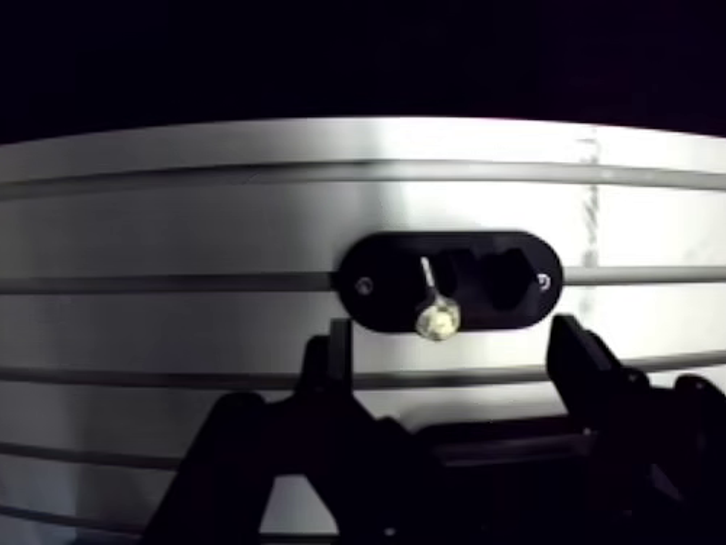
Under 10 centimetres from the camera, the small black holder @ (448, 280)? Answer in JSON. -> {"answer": false}
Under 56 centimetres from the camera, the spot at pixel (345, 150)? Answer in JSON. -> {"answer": true}
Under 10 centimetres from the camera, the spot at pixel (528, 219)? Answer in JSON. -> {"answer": false}
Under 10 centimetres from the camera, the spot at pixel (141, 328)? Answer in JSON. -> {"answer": false}
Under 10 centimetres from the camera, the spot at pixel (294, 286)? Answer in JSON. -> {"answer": false}
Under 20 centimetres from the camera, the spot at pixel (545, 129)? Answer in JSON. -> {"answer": false}
